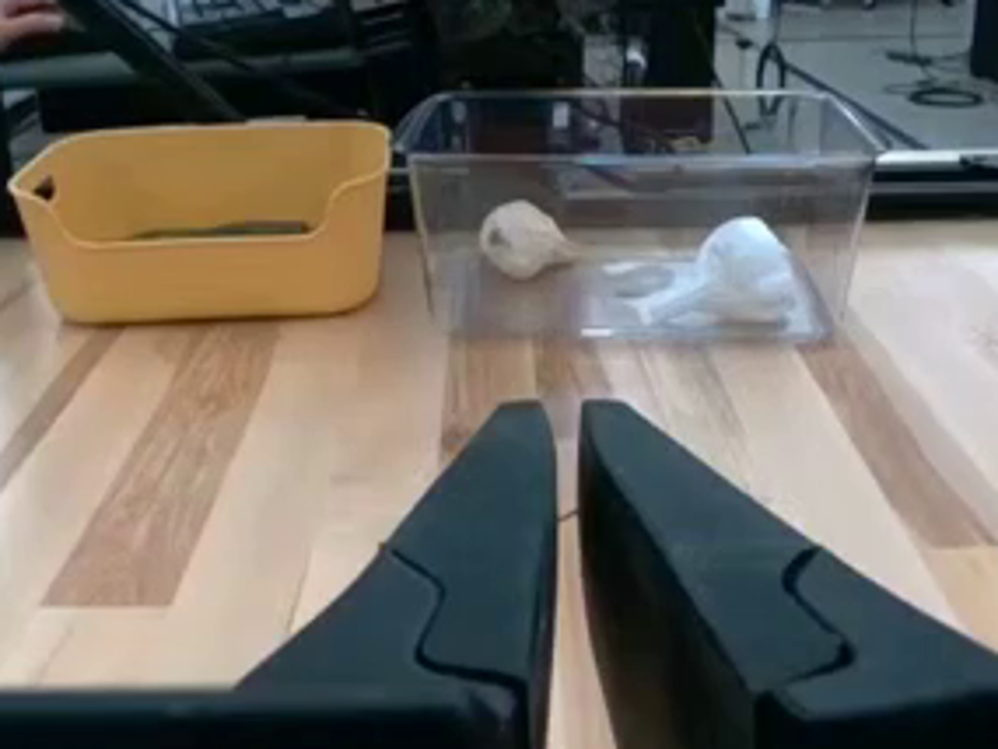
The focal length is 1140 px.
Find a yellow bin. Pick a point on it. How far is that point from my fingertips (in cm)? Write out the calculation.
Where the fingertips would meet: at (565, 456), depth ≈ 10.9 cm
Yellow bin: at (127, 197), depth ≈ 72.1 cm
Ahead = object depth − fingertip depth = 72.1 − 10.9 = 61.2 cm
Right of the fingertips ≈ -21.7 cm
Down from the fingertips ≈ -5.9 cm
Distance = √(ahead² + right² + down²) = √(61.2² + (-21.7)² + (-5.9)²) = 65.2 cm
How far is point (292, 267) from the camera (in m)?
0.61
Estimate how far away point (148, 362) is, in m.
0.54
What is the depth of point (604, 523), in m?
0.09
